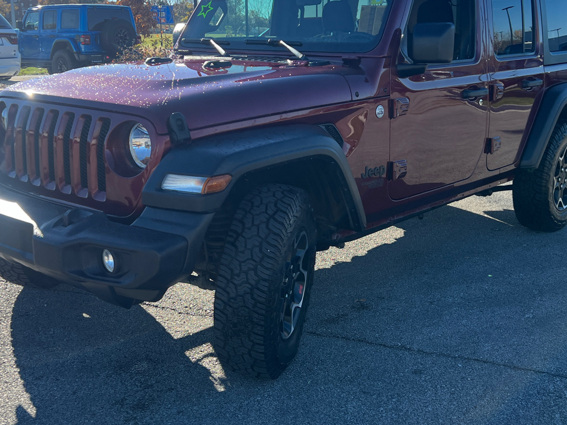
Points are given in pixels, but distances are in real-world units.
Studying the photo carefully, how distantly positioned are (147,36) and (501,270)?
18.7 meters

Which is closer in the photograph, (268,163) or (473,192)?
(268,163)

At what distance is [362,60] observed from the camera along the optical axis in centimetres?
383

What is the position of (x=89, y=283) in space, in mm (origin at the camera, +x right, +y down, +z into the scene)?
(-773, 283, 2900)

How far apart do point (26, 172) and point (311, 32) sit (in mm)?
1780

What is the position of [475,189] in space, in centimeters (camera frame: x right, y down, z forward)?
(129, -16, 491)

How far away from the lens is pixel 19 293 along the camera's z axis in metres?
4.34

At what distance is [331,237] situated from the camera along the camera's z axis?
12.4 feet

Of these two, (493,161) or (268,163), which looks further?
(493,161)

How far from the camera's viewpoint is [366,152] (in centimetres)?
376

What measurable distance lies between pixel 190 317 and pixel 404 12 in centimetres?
205

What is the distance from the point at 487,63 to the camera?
4.63m

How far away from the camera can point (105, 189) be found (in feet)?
9.99

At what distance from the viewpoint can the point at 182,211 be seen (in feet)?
9.42

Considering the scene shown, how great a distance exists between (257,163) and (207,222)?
331mm

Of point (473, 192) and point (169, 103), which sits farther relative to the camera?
point (473, 192)

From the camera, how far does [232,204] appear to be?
3.23 meters

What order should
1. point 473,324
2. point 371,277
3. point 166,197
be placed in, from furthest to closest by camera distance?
point 371,277 → point 473,324 → point 166,197

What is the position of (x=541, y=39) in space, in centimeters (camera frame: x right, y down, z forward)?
(188, -126, 527)

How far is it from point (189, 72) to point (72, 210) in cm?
94

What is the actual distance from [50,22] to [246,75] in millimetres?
15522

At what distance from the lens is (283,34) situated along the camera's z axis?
420cm

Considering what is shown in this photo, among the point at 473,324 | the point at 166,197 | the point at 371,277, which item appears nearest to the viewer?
the point at 166,197
